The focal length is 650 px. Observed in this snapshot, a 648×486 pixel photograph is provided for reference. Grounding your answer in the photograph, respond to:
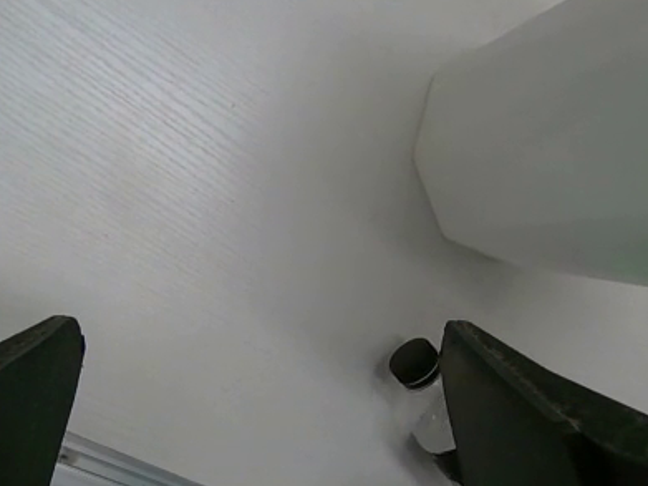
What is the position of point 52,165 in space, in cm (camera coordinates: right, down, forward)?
(-14.6, -4.2, 34.0)

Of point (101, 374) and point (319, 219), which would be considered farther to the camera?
point (319, 219)

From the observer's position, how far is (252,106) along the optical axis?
0.399 meters

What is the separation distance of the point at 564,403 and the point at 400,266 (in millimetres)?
358

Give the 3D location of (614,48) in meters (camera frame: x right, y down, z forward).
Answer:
(0.137, -0.092, 0.318)

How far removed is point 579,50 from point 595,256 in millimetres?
105

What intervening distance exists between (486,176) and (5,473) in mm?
334

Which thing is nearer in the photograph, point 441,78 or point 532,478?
point 532,478

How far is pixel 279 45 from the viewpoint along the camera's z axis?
0.408 m

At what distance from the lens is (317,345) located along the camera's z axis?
0.420 meters

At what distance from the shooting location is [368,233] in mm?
440

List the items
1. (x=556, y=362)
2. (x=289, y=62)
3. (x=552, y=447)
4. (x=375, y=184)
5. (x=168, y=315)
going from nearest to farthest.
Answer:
(x=552, y=447) → (x=168, y=315) → (x=289, y=62) → (x=375, y=184) → (x=556, y=362)

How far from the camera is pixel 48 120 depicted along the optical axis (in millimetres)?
339

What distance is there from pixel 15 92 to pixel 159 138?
3.13 inches

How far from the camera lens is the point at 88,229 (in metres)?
0.348

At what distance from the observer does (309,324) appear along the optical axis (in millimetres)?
417

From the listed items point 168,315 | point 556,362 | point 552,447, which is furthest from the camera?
point 556,362

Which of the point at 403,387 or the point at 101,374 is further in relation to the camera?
the point at 403,387

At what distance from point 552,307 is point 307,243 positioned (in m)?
0.228

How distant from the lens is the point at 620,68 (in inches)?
12.22

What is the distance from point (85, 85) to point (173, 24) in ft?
0.210

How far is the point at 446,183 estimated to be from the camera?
43.5cm

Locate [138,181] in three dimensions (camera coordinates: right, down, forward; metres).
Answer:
(-0.105, -0.035, 0.363)
